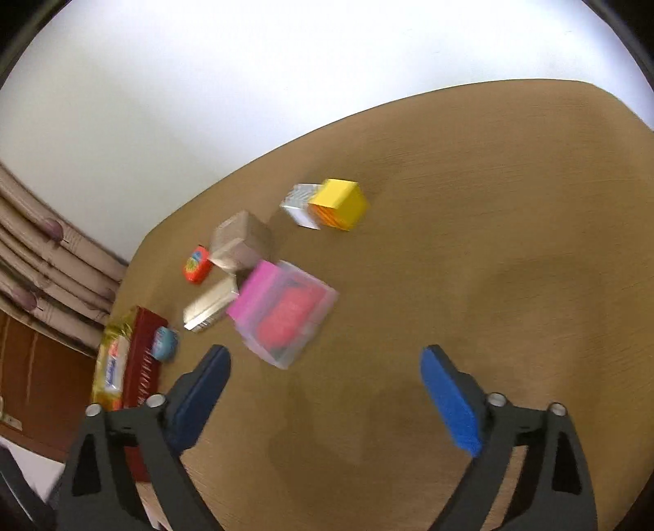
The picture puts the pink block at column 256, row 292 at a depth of 19.2 cm.
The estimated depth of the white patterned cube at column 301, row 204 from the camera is 19.9 cm.
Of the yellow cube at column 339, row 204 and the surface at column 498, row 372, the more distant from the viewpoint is the yellow cube at column 339, row 204.
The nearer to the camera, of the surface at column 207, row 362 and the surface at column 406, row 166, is the surface at column 207, row 362.
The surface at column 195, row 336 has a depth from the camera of 24.0 cm.
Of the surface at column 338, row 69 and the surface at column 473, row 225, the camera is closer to the surface at column 473, row 225.
